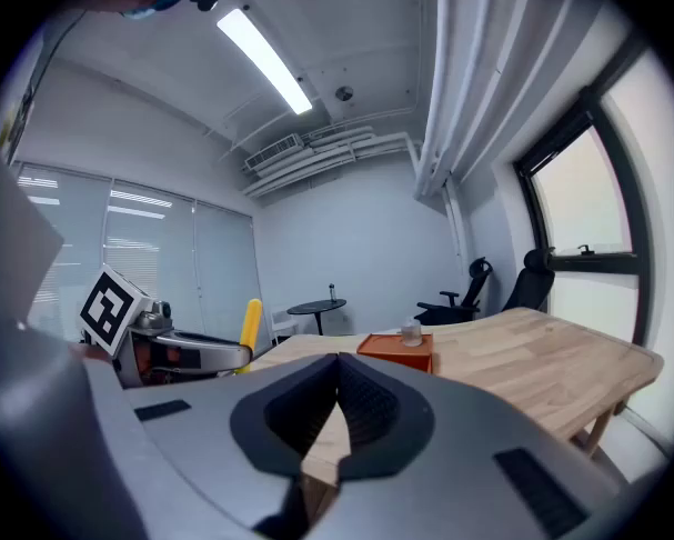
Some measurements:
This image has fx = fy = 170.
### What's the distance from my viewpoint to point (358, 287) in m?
2.43 m.

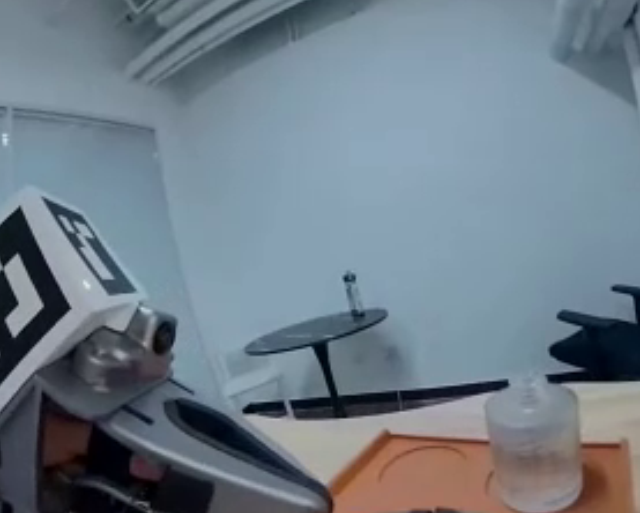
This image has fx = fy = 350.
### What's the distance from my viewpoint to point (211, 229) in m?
2.71 m.

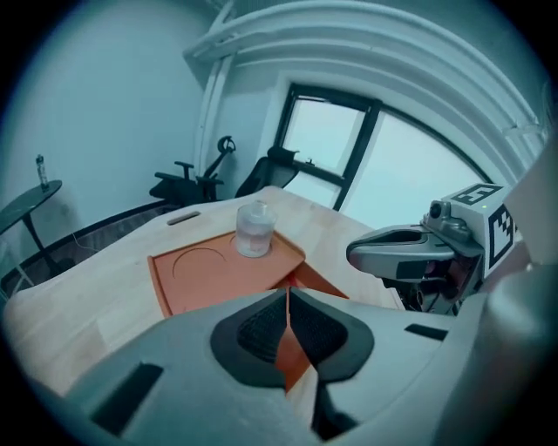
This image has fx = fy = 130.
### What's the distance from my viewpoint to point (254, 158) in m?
1.27 m.

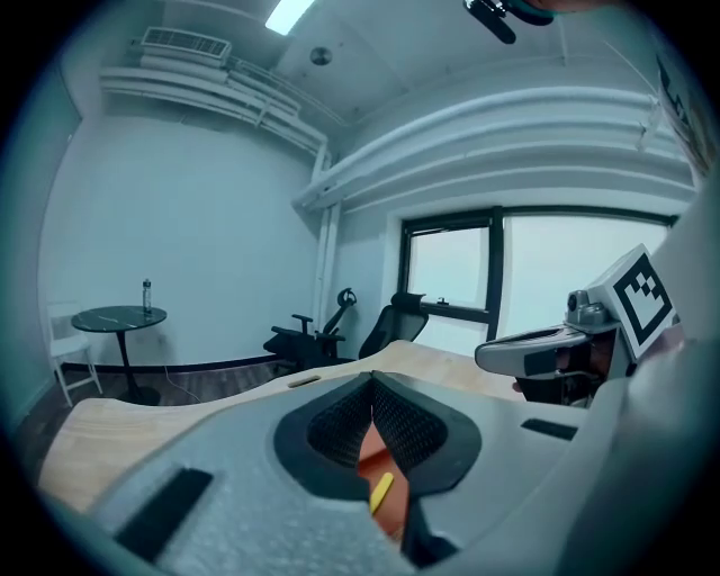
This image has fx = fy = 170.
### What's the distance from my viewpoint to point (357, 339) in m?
1.72 m.

